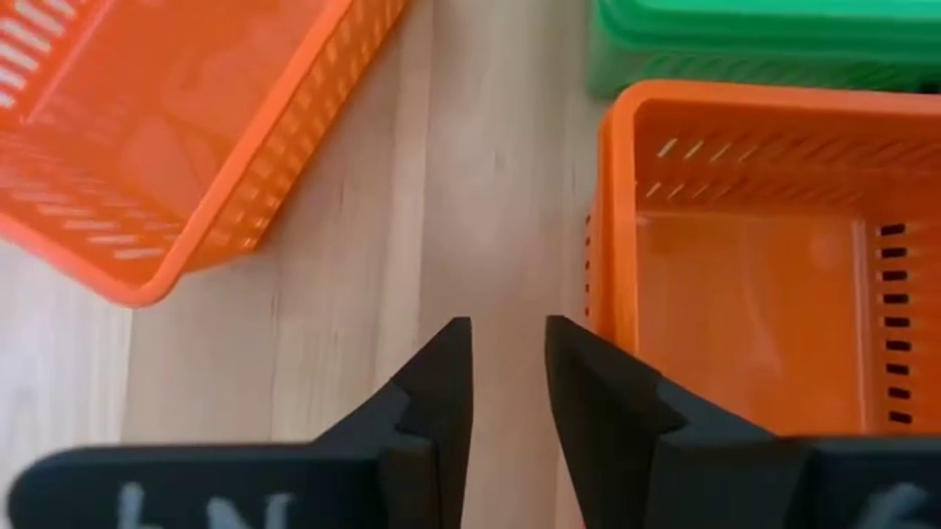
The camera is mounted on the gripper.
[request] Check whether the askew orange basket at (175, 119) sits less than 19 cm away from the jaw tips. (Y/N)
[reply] Y
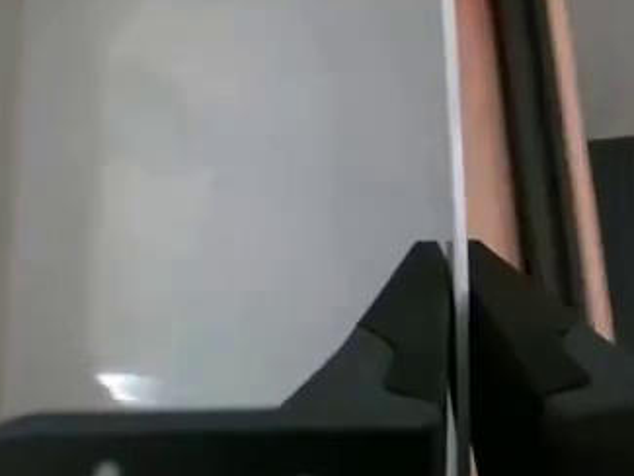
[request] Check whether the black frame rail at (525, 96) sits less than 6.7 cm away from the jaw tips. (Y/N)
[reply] N
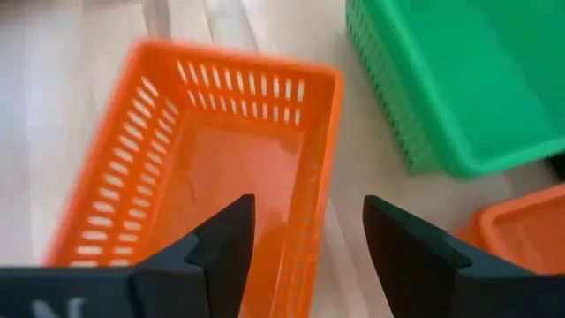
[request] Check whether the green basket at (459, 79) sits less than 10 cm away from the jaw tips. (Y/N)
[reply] N
